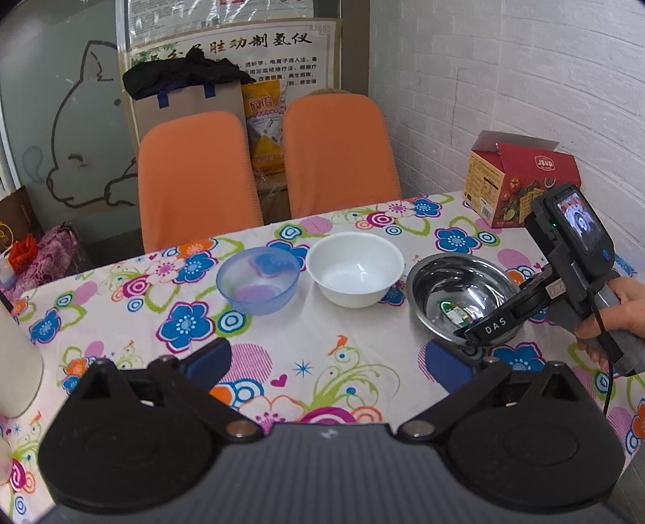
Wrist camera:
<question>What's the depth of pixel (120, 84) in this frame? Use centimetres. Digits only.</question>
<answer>86.5</answer>
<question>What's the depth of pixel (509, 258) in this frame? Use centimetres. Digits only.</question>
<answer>43.2</answer>
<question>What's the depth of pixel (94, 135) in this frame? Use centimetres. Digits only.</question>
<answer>94.7</answer>
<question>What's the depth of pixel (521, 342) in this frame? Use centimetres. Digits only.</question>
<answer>30.7</answer>
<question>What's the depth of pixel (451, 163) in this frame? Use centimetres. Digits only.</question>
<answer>88.6</answer>
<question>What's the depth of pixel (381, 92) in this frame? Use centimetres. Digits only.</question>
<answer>114.9</answer>
